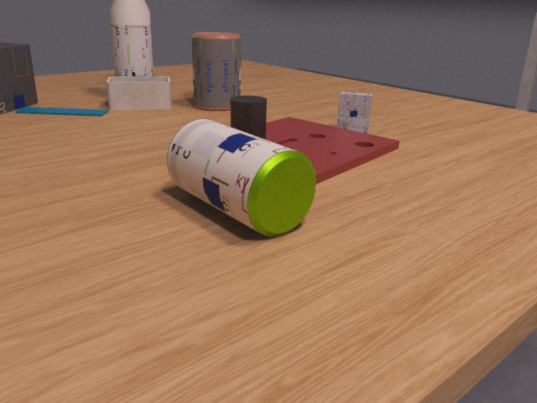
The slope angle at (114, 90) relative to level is 90°.
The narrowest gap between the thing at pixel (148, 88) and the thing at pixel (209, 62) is 3.4 centimetres.
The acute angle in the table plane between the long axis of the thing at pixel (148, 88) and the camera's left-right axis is 12°.
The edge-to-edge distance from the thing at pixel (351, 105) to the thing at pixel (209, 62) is 18.2 centimetres.
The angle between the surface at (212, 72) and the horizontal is 90°.
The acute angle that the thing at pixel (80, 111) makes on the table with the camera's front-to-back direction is 88°.
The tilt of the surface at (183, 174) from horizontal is 84°.
